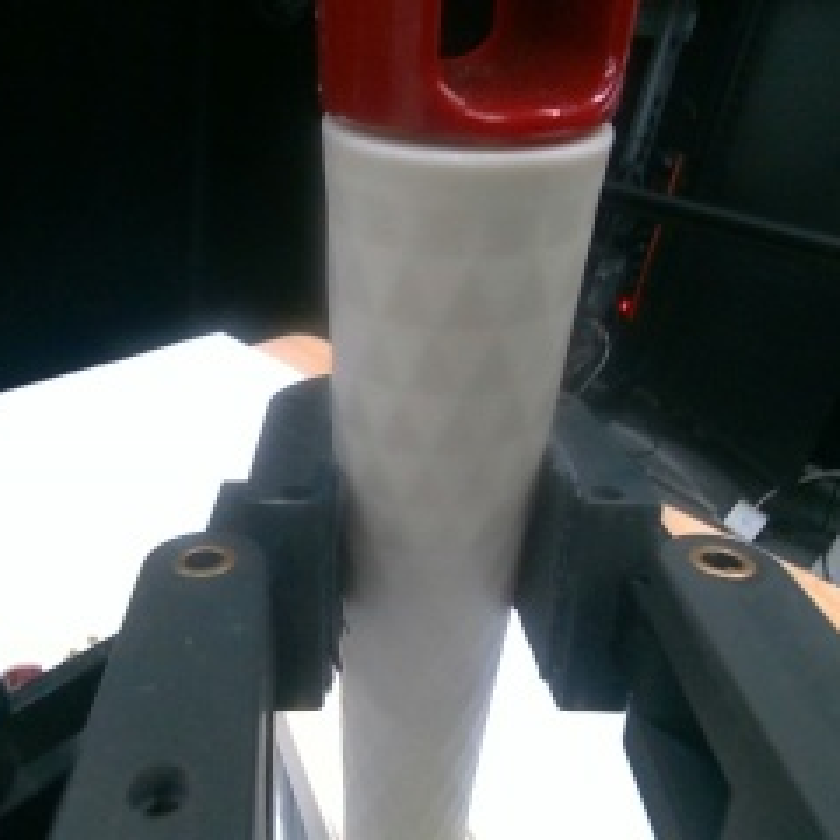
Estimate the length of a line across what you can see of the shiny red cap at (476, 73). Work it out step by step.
True size ≈ 2.6 cm
Edges: (320, 73), (624, 73)
Size in pixels = 624 - 320 = 304 px
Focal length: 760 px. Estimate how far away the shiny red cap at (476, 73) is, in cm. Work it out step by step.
Distance = focal length * true size / size in pixels = 760 * 2.6 / 304 = 6.5 cm
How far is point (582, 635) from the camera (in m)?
0.079
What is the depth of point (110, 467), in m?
0.453
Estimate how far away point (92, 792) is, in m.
0.047
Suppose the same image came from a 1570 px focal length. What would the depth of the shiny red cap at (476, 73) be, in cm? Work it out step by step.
Distance = focal length * true size / size in pixels = 1570 * 2.6 / 304 = 13.4 cm
